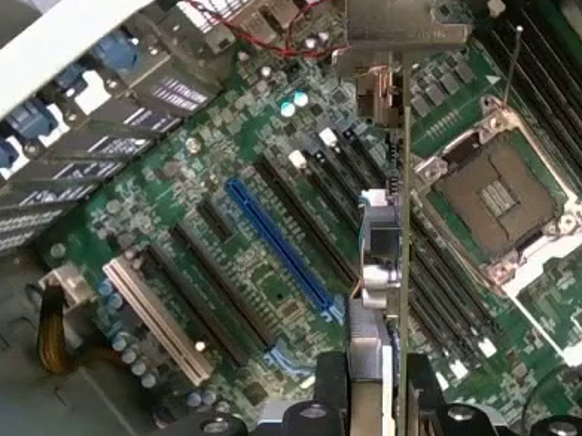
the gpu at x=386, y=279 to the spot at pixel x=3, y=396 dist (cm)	20.0
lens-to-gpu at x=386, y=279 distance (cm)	14.7
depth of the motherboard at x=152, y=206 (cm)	34.4
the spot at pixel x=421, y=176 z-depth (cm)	32.5
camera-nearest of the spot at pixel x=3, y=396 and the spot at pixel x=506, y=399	spot at pixel x=3, y=396
